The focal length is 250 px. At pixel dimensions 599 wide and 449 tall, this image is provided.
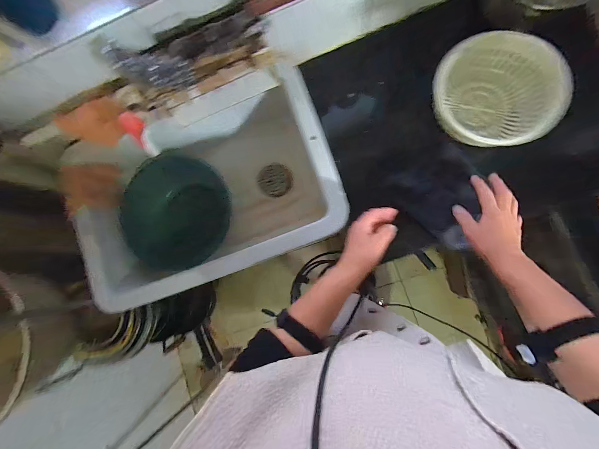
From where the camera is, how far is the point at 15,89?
46.6 cm

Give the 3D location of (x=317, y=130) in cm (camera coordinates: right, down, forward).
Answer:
(3.8, -19.8, 53.3)

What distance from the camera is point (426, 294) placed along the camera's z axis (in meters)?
1.11

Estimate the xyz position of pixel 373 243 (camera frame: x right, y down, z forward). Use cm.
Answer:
(11.2, 2.9, 38.5)

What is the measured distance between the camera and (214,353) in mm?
1237

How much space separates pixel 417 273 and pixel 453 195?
707mm

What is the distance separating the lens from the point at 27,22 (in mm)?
396

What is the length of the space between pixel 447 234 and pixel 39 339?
0.92 meters

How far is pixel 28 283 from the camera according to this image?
53.4 centimetres

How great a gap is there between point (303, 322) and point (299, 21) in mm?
564

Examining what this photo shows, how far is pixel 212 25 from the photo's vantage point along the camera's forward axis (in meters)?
0.44

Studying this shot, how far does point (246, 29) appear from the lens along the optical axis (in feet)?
1.47

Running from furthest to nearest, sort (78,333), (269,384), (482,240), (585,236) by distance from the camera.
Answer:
(78,333)
(585,236)
(482,240)
(269,384)

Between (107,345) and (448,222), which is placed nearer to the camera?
(448,222)

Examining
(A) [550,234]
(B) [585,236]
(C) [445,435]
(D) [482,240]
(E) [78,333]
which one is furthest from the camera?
(E) [78,333]

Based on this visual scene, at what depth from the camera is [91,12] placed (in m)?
0.46

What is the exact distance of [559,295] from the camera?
0.33 metres

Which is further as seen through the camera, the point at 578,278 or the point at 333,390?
the point at 578,278

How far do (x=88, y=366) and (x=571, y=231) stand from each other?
1.23m

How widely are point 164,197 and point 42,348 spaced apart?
17.71 inches

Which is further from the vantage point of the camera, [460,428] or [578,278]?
[578,278]

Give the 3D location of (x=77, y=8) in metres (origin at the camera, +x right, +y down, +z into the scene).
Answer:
(-0.389, -0.380, 0.446)

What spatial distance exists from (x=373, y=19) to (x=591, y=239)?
1.996ft
